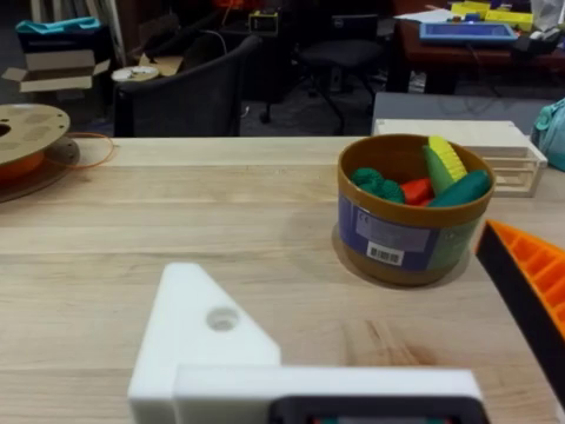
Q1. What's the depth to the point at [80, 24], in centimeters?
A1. 279 cm

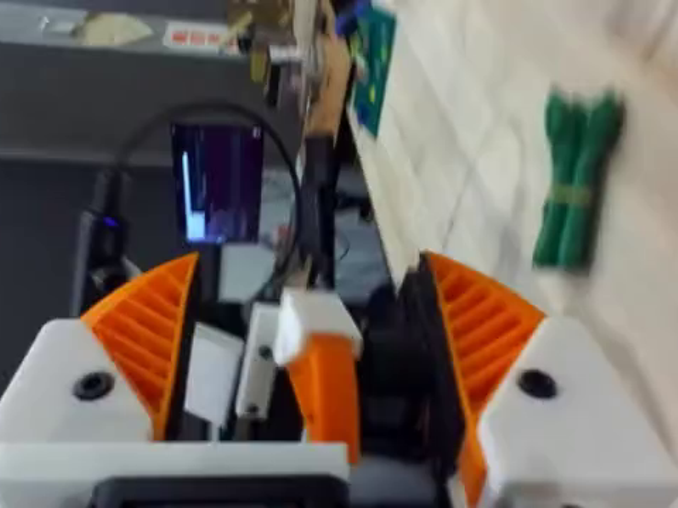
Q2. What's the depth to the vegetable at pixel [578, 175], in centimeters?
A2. 30 cm

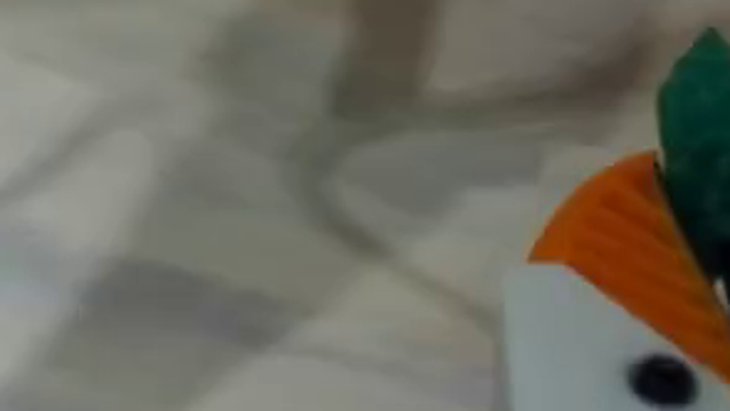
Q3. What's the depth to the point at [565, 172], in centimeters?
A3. 30 cm

